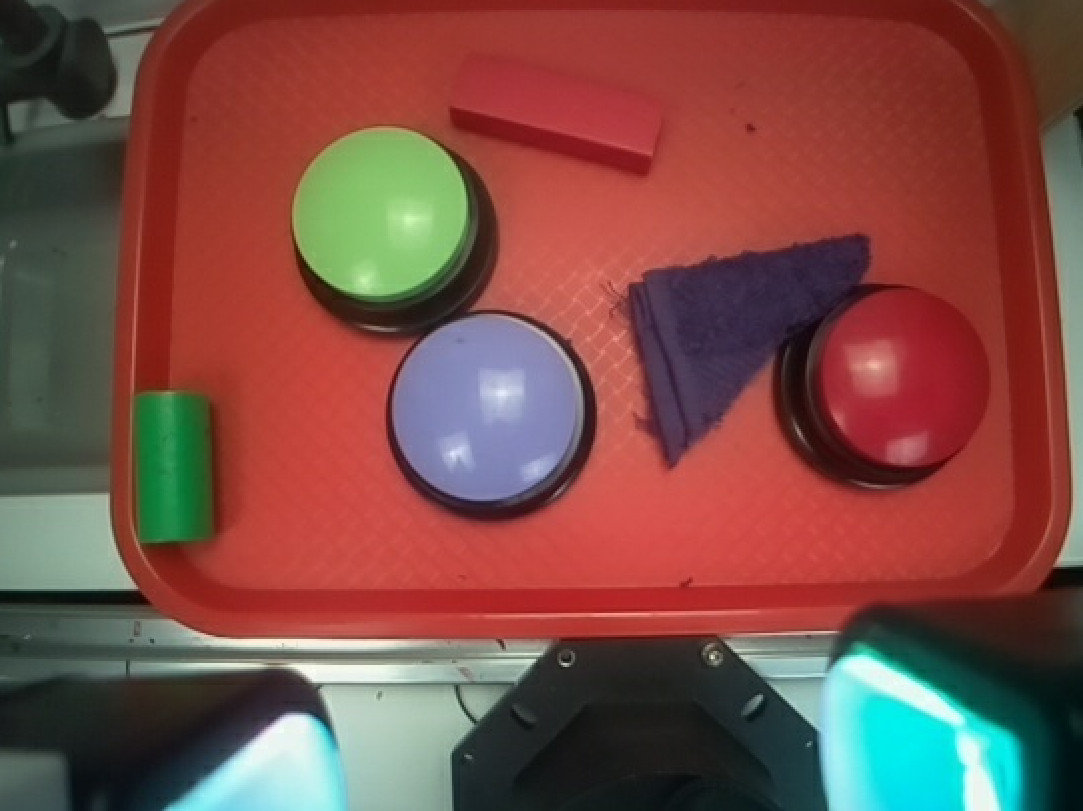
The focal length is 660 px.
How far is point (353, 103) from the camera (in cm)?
29.0
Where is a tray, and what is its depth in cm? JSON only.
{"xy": [581, 581], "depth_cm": 28.5}
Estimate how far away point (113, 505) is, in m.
0.266
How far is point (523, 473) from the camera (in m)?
0.258
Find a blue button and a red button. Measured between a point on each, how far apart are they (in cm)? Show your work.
Blue button: pixel (489, 413), depth ~ 25.4 cm
Red button: pixel (901, 381), depth ~ 25.4 cm
Difference across the image ~ 16.0 cm
Depth difference = 25.4 - 25.4 = 0.0 cm
Total distance = sqrt(difference across the image**2 + depth difference**2) = sqrt(16.0**2 + 0.0**2) = 16.0 cm
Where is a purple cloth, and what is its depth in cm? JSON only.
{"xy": [723, 331], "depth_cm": 27.4}
